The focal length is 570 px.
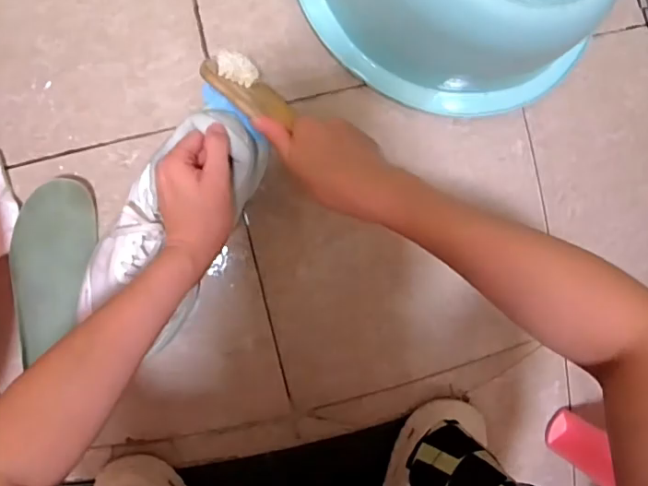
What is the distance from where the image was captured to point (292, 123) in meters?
0.47

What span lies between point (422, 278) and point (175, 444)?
32.1 centimetres

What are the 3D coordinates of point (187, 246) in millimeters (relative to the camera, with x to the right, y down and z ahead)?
(-105, 4, 435)

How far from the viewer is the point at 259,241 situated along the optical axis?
1.875 ft

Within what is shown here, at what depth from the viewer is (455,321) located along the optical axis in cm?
60.8

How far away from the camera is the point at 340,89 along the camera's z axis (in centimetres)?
55.4

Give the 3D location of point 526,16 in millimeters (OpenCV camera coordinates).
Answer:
(168, -176, 415)

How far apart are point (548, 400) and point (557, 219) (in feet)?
0.72

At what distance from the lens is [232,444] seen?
596 millimetres

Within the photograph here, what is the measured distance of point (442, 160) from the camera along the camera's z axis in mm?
591

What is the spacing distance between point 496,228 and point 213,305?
1.050ft

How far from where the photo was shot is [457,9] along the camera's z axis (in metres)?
0.43

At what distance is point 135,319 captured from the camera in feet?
1.28

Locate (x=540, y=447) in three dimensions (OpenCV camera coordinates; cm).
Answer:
(26.8, 26.1, 64.0)

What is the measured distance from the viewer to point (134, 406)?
57.4cm
